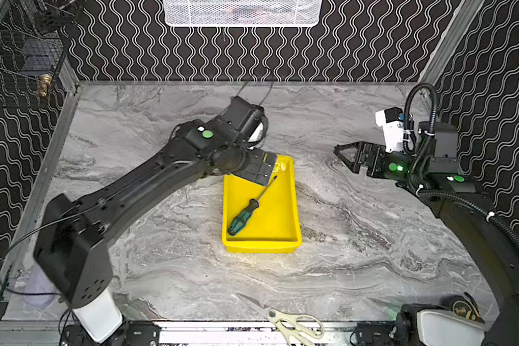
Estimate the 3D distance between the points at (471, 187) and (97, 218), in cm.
55.8
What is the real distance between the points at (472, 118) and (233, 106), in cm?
76.8
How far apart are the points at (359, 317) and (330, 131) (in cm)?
50.3
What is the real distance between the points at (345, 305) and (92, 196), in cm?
62.6
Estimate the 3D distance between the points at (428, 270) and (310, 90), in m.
0.611
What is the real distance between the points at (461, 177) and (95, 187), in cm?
84.1
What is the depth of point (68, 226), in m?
0.496
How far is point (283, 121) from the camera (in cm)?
112.5
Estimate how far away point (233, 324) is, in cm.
79.2
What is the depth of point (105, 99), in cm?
120.2
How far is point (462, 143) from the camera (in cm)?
108.4
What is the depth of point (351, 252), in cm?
88.3
